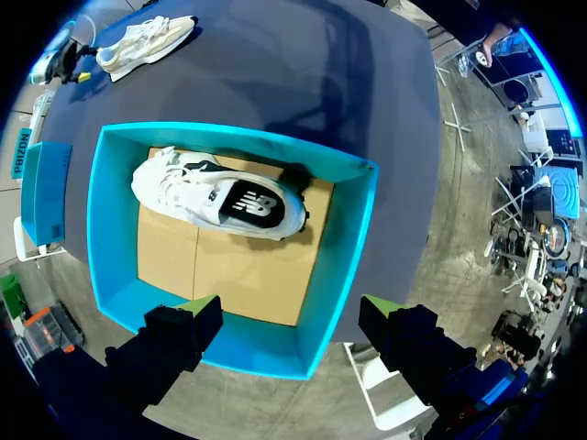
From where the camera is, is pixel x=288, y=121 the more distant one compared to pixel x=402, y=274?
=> No.
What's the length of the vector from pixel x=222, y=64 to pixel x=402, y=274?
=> 57.2cm or so.
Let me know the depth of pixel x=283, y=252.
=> Somewhere near 32.6cm.
